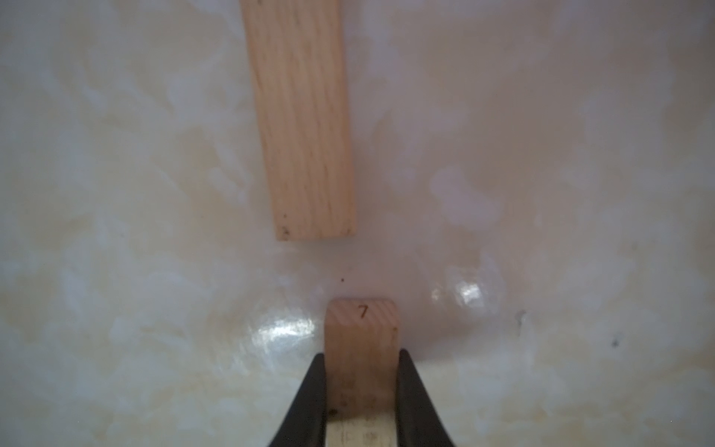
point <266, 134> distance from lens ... 6.9 cm
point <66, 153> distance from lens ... 8.7 cm
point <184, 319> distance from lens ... 10.1 cm
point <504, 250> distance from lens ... 9.0 cm
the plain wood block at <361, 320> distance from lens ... 8.3 cm
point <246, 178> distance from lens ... 8.7 cm
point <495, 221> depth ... 8.7 cm
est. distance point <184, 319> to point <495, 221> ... 12.4 cm
